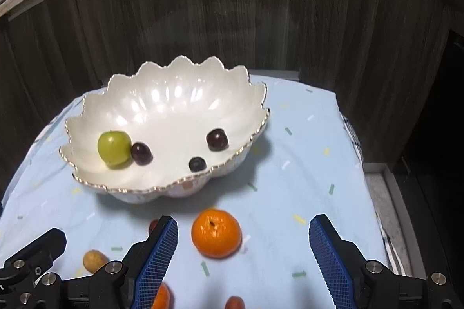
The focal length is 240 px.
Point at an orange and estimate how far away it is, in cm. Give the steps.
Position in the image: (216, 232)
Endpoints: (192, 227), (241, 240)
Apparent size = sqrt((241 - 192)^2 + (240 - 227)^2) = 51 px
Actual size: about 4.6 cm
Depth = focal length * actual size / apparent size = 240 * 4.6 / 51 = 21.6 cm
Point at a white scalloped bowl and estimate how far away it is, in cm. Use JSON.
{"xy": [168, 109], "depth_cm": 38.4}
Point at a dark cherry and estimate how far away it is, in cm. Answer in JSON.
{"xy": [140, 152], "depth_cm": 29.0}
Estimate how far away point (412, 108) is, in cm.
60.8
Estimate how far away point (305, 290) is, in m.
0.19
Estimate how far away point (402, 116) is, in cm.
64.6
